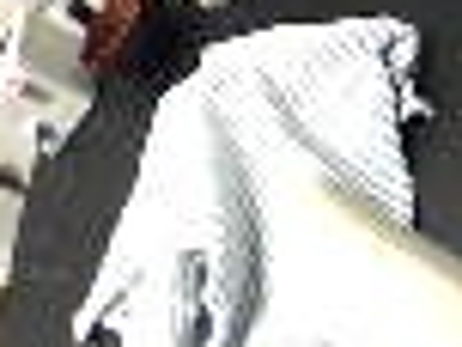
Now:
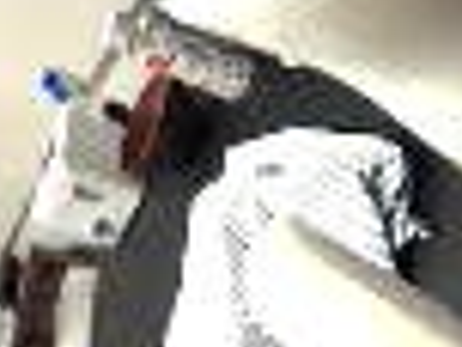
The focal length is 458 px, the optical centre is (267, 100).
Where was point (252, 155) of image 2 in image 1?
[239, 43]
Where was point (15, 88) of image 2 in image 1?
out of view
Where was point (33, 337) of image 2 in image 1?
out of view
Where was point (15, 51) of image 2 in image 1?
out of view
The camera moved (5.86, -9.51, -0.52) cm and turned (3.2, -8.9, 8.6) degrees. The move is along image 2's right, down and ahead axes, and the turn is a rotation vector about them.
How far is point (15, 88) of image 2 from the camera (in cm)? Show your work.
Match in image 1: out of view, so can't triangulate
Depth by eye: about 108.3 cm
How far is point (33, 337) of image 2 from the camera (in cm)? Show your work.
Match in image 1: out of view, so can't triangulate
Depth by eye: about 136.9 cm
